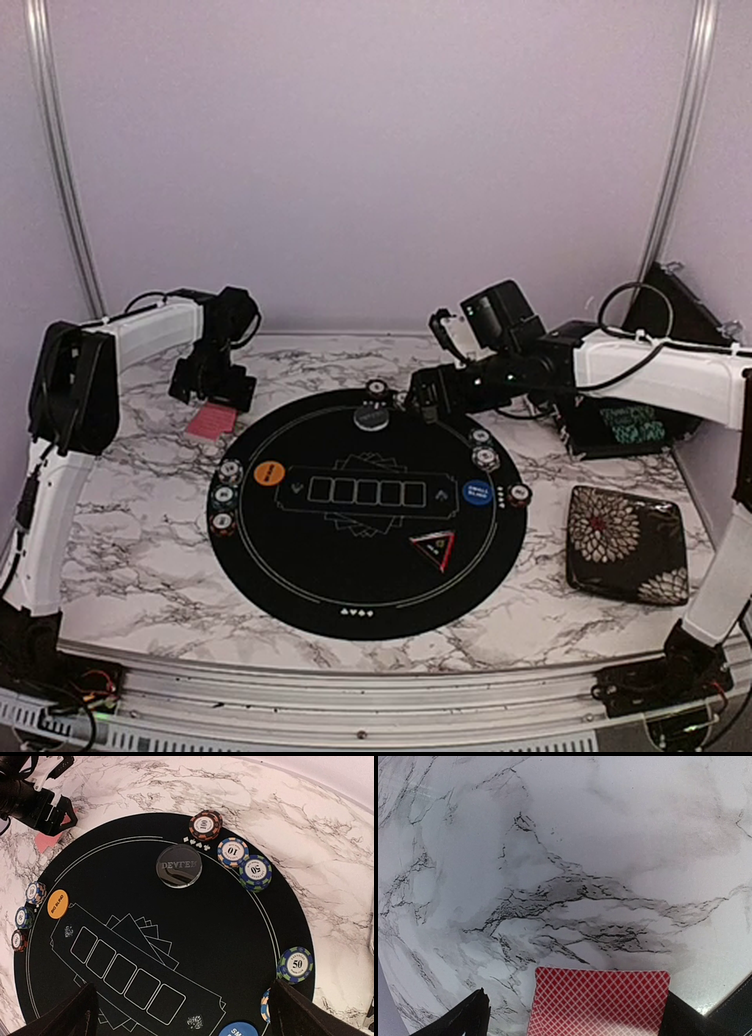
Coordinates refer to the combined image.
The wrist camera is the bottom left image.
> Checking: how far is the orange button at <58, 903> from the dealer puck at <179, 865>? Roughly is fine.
8 inches
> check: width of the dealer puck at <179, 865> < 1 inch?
no
